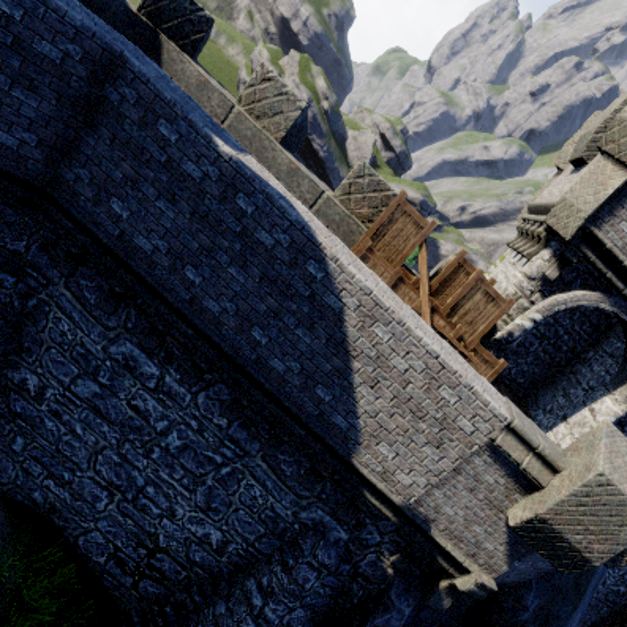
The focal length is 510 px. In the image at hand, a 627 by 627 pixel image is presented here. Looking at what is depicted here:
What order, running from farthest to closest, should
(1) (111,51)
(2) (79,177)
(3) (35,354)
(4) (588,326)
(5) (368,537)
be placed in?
(4) (588,326) > (3) (35,354) > (5) (368,537) > (2) (79,177) > (1) (111,51)

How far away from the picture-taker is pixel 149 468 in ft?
34.5

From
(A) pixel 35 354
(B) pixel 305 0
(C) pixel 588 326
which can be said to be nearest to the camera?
(A) pixel 35 354

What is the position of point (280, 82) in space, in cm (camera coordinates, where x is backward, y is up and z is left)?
(-1216, 498, 68)

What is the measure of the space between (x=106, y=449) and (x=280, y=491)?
150 inches

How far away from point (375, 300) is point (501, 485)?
389 centimetres

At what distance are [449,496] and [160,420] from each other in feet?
19.2

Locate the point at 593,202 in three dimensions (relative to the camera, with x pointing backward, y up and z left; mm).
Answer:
(-10774, 2297, -5961)

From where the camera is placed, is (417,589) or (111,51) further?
(417,589)

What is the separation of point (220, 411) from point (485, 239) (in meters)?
73.8

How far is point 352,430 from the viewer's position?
28.5 ft

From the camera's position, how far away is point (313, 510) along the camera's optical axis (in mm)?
9761

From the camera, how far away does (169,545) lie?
10827 mm

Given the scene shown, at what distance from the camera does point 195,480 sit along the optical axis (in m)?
10.3

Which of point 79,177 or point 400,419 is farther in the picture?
point 79,177

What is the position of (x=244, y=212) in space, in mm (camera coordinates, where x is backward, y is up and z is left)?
(-8423, 1529, 1068)

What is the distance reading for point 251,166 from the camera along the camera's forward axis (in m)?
8.55

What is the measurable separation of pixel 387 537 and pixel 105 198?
7981 millimetres

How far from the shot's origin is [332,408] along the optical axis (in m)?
8.69

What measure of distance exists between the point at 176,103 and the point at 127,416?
5.85 meters

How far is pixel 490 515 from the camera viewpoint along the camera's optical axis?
330 inches

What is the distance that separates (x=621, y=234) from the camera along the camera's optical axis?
10789 millimetres

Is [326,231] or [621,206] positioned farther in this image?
[621,206]
